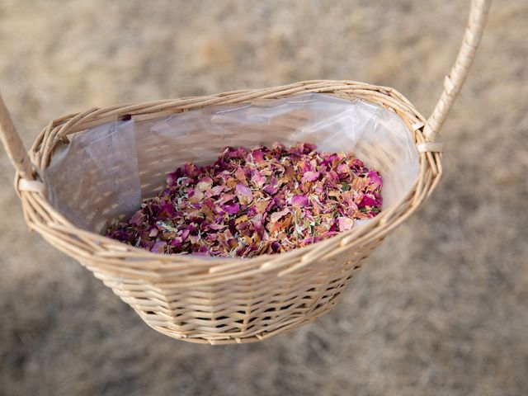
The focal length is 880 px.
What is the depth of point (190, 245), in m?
0.527
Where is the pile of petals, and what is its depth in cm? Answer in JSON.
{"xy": [256, 202], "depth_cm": 54.4}
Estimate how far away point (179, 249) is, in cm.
52.4
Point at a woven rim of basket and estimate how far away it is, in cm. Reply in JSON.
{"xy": [200, 265], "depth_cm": 43.4}
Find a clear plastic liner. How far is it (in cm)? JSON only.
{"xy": [203, 136], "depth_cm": 56.3}
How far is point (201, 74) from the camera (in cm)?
72.5
